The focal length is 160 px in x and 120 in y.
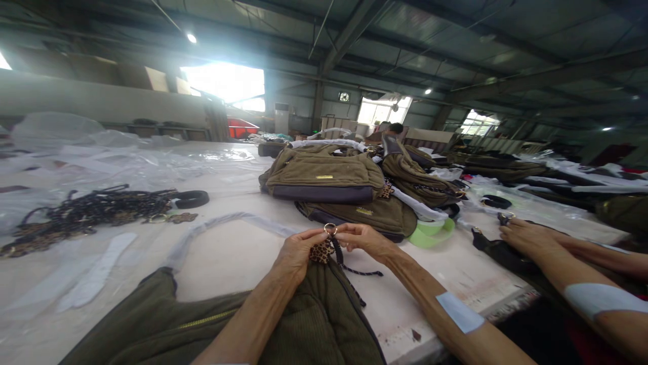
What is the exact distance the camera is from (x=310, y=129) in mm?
7877

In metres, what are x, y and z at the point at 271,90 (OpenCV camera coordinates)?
(-1.895, -4.274, 5.632)

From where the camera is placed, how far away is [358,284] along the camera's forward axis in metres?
0.299

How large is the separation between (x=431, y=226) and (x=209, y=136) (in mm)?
2561

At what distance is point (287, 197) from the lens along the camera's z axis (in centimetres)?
42.0

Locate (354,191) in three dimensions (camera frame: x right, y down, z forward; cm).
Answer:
(7.3, 3.3, 39.6)

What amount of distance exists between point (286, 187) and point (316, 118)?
23.614 feet

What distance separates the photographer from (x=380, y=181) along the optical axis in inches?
16.12

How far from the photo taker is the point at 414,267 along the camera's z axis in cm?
26.0

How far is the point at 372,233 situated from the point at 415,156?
1183 millimetres

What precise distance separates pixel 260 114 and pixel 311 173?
26.165 feet

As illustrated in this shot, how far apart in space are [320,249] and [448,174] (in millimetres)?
1122

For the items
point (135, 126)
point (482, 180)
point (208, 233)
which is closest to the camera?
point (208, 233)

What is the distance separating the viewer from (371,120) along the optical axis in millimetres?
7759

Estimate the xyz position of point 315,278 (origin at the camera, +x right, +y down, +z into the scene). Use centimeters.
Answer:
(-1.6, 22.1, 27.1)

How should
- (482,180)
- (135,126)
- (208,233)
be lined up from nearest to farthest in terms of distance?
(208,233)
(482,180)
(135,126)

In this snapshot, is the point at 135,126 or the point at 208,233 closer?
the point at 208,233

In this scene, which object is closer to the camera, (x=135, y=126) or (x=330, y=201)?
(x=330, y=201)

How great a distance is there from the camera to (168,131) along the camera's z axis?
73.57 inches

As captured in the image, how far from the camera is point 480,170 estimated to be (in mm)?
1117

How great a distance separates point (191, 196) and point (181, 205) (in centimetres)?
4.6

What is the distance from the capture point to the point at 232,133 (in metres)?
4.918
